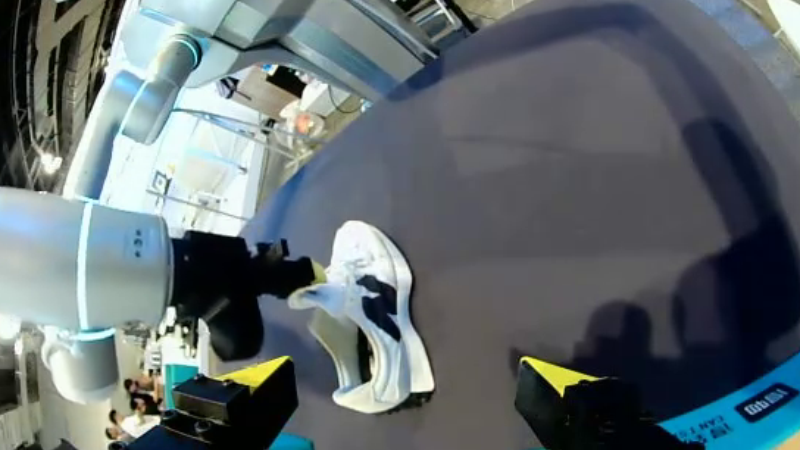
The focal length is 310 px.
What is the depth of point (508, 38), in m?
0.419
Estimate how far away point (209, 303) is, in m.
0.228
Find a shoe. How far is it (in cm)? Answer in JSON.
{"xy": [362, 297], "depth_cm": 38.2}
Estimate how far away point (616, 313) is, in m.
0.256
